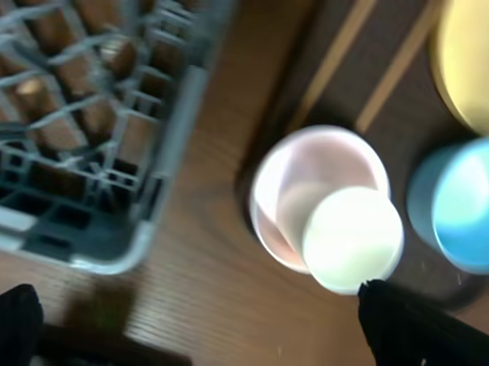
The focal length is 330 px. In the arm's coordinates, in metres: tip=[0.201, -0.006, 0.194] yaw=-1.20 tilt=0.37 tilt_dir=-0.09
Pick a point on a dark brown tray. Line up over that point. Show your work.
Dark brown tray: at (358, 85)
Going straight down, the gripper lands at: (164, 217)
Gap right in the picture ≈ 0.186 m
Gap up in the picture ≈ 0.098 m
Picture right, in the arm's axes = (cos(yaw), sin(yaw)) = (cos(-1.20), sin(-1.20)) = (0.362, -0.932)
Picture up, in the arm's axes = (-sin(yaw), cos(yaw)) = (0.932, 0.362)
Move = gap right · picture right + gap up · picture up = 0.186 · (0.362, -0.932) + 0.098 · (0.932, 0.362) = (0.159, -0.138) m
New position = tip + move = (0.201, -0.006) + (0.159, -0.138) = (0.360, -0.144) m
Length of the move = √(0.159² + (-0.138)²) = 0.211 m
Already lined up (within 0.02 m)? 0.211 ≥ 0.02, so no
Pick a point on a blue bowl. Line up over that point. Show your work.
Blue bowl: at (464, 186)
Going straight down, the gripper lands at: (164, 217)
Gap right in the picture ≈ 0.312 m
Gap up in the picture ≈ 0.003 m
Picture right, in the arm's axes = (cos(yaw), sin(yaw)) = (cos(-1.20), sin(-1.20)) = (0.362, -0.932)
Picture up, in the arm's axes = (-sin(yaw), cos(yaw)) = (0.932, 0.362)
Move = gap right · picture right + gap up · picture up = 0.312 · (0.362, -0.932) + 0.003 · (0.932, 0.362) = (0.116, -0.290) m
New position = tip + move = (0.201, -0.006) + (0.116, -0.290) = (0.317, -0.296) m
Length of the move = √(0.116² + (-0.290)²) = 0.312 m
Already lined up (within 0.02 m)? 0.312 ≥ 0.02, so no
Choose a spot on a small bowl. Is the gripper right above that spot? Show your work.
Small bowl: at (323, 154)
Going straight down, the gripper lands at: (164, 217)
Gap right in the picture ≈ 0.144 m
Gap up in the picture ≈ 0.036 m
Picture right, in the arm's axes = (cos(yaw), sin(yaw)) = (cos(-1.20), sin(-1.20)) = (0.362, -0.932)
Picture up, in the arm's axes = (-sin(yaw), cos(yaw)) = (0.932, 0.362)
Move = gap right · picture right + gap up · picture up = 0.144 · (0.362, -0.932) + 0.036 · (0.932, 0.362) = (0.086, -0.121) m
New position = tip + move = (0.201, -0.006) + (0.086, -0.121) = (0.287, -0.127) m
Length of the move = √(0.086² + (-0.121)²) = 0.148 m
Lined up (within 0.02 m)? 0.148 ≥ 0.02, so no
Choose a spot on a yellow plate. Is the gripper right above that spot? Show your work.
Yellow plate: at (477, 37)
Going straight down, the gripper lands at: (164, 217)
Gap right in the picture ≈ 0.303 m
Gap up in the picture ≈ 0.147 m
Picture right, in the arm's axes = (cos(yaw), sin(yaw)) = (cos(-1.20), sin(-1.20)) = (0.362, -0.932)
Picture up, in the arm's axes = (-sin(yaw), cos(yaw)) = (0.932, 0.362)
Move = gap right · picture right + gap up · picture up = 0.303 · (0.362, -0.932) + 0.147 · (0.932, 0.362) = (0.247, -0.229) m
New position = tip + move = (0.201, -0.006) + (0.247, -0.229) = (0.448, -0.235) m
Length of the move = √(0.247² + (-0.229)²) = 0.337 m
Lined up (within 0.02 m)? 0.337 ≥ 0.02, so no
